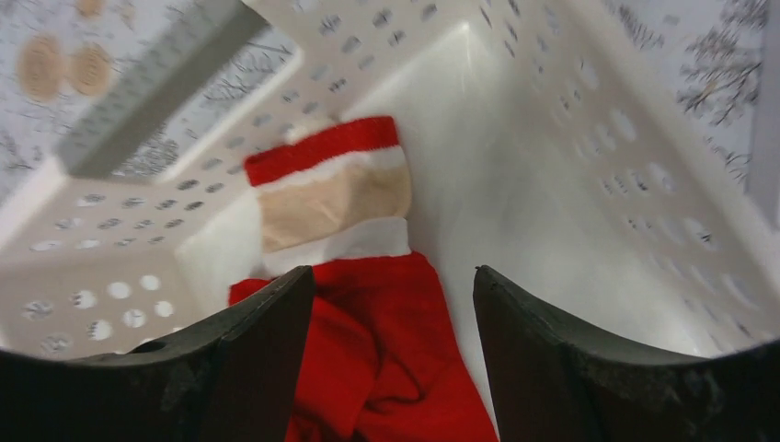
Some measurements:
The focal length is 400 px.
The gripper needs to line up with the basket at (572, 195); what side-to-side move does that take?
right: 72 mm

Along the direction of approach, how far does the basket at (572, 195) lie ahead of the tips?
approximately 28 mm

